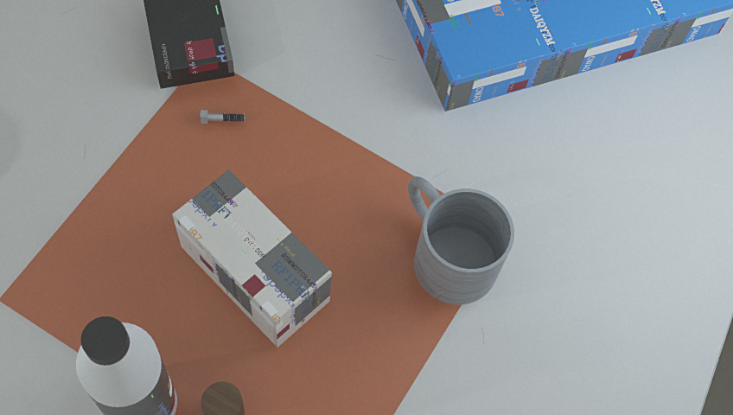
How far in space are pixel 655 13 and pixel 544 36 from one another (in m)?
0.113

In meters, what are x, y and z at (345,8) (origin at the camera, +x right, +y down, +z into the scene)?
(-0.021, -0.198, 1.008)

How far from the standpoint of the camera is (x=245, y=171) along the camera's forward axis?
924 millimetres

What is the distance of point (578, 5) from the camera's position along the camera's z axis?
958mm

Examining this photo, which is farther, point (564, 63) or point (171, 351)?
point (564, 63)

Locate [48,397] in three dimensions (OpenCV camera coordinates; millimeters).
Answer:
(-259, 155, 829)

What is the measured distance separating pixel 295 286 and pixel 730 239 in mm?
407

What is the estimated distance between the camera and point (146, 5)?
0.958 meters

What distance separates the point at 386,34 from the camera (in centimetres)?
99.8

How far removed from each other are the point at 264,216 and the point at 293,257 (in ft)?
0.141

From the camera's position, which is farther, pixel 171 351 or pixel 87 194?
pixel 87 194

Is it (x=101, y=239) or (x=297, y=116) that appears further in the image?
(x=297, y=116)

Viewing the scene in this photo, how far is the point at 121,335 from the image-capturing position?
672 mm

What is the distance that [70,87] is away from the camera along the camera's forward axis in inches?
37.48

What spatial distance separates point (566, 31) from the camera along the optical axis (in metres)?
0.944

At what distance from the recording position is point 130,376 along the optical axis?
697mm

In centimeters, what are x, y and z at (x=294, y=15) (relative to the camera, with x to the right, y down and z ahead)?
(-7.1, -18.9, 100.1)

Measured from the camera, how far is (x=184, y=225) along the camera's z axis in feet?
2.697

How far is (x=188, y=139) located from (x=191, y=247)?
12.5 cm

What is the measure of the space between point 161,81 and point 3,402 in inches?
12.47

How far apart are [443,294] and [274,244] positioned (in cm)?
15.4
